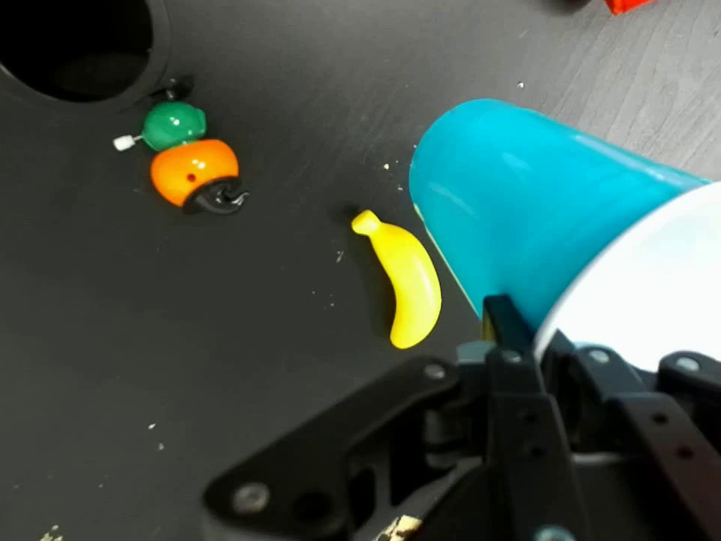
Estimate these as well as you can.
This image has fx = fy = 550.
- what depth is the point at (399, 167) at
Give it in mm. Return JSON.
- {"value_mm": 337}
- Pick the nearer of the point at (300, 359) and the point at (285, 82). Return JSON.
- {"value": "point at (285, 82)"}
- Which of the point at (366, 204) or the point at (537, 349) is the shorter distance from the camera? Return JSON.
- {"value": "point at (537, 349)"}
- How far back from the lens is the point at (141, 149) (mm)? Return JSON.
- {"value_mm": 304}
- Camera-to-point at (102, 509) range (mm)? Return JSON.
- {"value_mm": 389}
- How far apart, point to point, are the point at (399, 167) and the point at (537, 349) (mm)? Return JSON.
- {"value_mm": 220}
